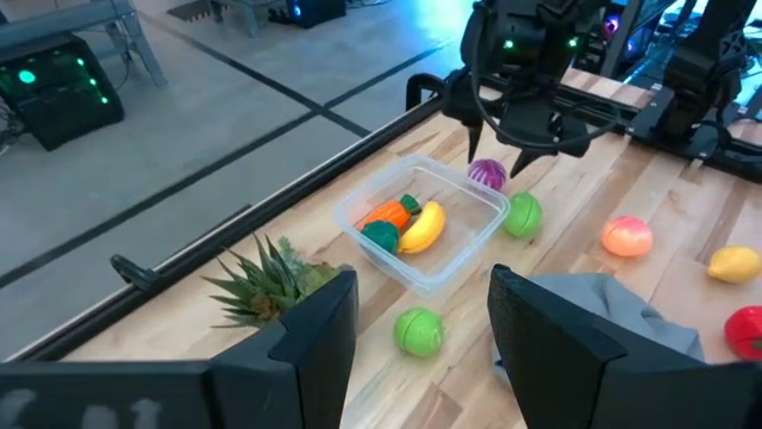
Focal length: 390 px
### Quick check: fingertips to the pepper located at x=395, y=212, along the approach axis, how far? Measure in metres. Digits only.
0.386

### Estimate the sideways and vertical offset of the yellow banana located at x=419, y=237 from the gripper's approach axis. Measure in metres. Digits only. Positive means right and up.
[0.033, -0.136]

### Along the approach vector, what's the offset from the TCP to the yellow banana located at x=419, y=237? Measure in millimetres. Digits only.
358

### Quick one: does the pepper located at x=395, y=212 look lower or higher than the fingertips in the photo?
higher

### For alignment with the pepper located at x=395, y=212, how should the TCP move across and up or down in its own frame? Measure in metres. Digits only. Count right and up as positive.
[0.003, -0.112]

